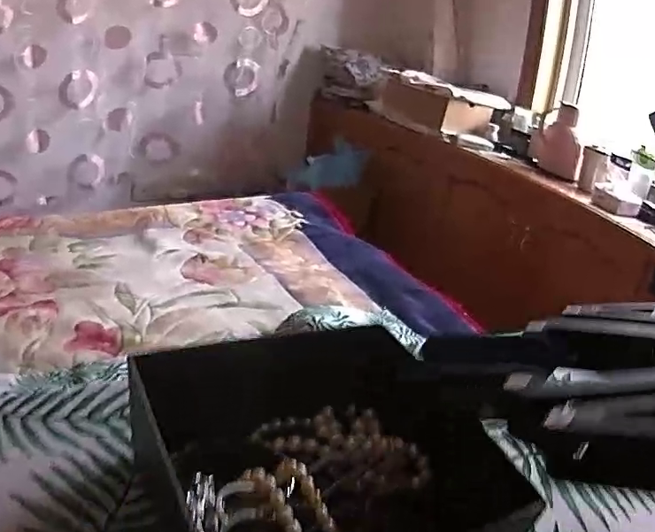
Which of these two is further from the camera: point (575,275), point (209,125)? point (209,125)
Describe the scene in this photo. A bedroom is seen from behind an open black box holding strings of beads, with dark gripper parts at the right edge. Beyond it are floral and leaf-patterned bed covers, next to a wall with a circle pattern. On the right, a brown wooden ledge by a bright window is cluttered with bottles, a cardboard box and other items.
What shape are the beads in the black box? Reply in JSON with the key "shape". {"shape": "round"}
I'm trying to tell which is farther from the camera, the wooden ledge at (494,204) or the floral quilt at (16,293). the wooden ledge
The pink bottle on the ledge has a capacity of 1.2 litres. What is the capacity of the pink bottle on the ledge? 1.2 litres
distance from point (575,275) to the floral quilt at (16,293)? 134 cm
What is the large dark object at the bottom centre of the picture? It is an open black box with strings of beads inside.
